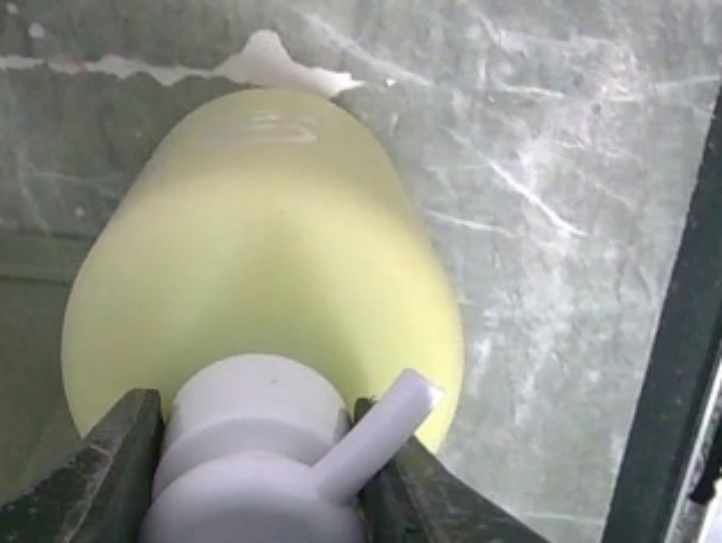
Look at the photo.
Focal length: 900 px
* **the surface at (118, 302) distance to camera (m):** 0.152
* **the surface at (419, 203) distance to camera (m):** 0.274
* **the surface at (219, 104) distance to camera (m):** 0.245
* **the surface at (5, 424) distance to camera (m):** 0.210
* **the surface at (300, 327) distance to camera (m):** 0.152
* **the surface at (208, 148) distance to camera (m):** 0.181
